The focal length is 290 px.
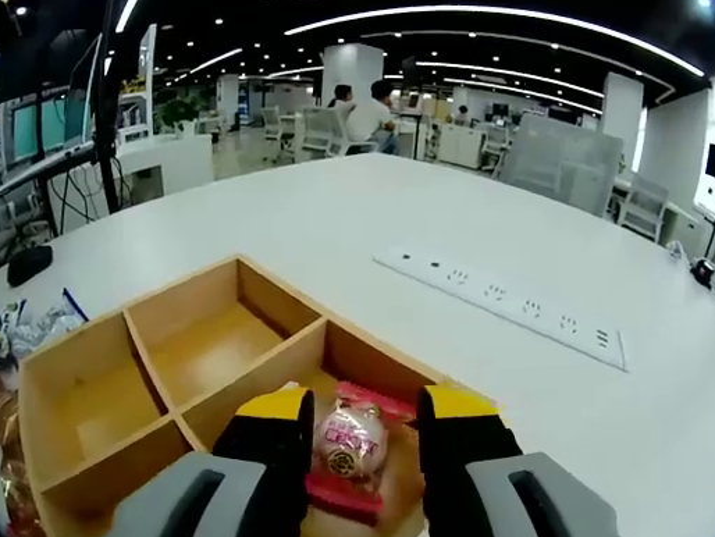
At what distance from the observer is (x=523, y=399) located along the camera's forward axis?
0.536ft

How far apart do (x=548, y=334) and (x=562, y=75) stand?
6644 mm

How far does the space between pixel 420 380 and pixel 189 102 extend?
6.922ft

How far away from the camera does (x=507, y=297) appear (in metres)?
0.269

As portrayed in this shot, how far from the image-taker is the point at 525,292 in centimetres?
27.6

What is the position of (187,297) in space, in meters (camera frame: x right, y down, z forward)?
(-0.125, 0.022, 0.190)

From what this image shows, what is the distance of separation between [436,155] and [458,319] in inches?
190.61

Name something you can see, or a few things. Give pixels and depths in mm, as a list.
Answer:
- power strip [501, 306]: 254 mm
- pouch [348, 444]: 114 mm

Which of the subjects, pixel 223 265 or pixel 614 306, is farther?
pixel 614 306

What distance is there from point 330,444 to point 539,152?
116.0cm

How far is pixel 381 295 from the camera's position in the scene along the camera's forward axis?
0.266 metres

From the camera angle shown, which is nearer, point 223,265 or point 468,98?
point 223,265

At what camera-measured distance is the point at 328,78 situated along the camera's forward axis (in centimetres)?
470.5

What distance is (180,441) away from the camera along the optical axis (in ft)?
0.334

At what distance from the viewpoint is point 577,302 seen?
25.9 cm

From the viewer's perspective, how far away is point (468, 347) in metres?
0.210

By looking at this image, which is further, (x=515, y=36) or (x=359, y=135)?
(x=515, y=36)

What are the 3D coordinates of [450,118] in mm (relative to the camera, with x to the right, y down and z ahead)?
(1650, -2677, 4595)
